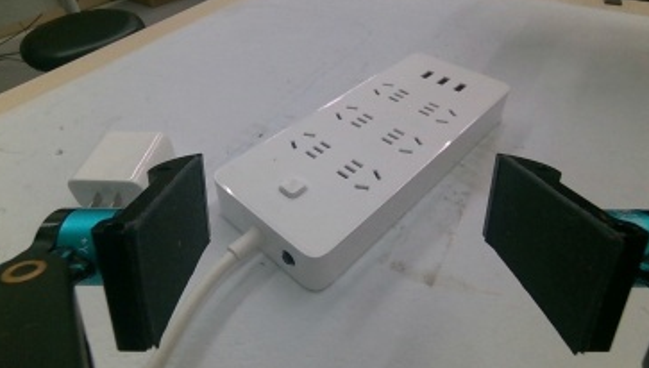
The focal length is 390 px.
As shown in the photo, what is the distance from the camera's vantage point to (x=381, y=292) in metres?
0.202

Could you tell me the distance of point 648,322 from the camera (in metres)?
0.192

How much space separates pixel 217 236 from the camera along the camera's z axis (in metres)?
0.226

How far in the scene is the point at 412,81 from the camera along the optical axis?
0.971ft

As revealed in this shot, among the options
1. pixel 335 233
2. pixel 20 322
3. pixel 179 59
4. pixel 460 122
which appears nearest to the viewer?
pixel 20 322

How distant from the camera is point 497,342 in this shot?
184 mm

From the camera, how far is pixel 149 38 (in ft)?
1.474

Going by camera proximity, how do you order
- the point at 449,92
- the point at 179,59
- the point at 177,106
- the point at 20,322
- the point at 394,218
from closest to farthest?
the point at 20,322 → the point at 394,218 → the point at 449,92 → the point at 177,106 → the point at 179,59

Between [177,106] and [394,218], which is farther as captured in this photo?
[177,106]

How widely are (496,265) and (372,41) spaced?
28.3cm

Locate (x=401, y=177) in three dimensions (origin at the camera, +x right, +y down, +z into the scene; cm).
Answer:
(4.3, -0.4, 22.1)

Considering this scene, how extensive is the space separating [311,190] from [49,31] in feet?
3.755

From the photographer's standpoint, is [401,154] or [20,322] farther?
[401,154]

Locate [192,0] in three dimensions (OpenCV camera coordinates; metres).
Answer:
(-0.817, -1.131, 2.329)

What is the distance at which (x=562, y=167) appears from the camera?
27.2cm

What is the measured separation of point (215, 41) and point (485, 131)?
295 millimetres

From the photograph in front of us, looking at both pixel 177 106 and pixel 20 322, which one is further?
pixel 177 106

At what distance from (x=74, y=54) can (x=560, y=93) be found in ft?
3.353

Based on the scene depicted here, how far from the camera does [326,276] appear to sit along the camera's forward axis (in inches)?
7.70

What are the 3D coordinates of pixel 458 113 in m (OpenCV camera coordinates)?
(0.091, -0.048, 0.267)

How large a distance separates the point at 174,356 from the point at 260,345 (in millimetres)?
39

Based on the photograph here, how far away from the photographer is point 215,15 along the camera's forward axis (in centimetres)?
47.0

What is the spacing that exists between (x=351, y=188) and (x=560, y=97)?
0.237 metres
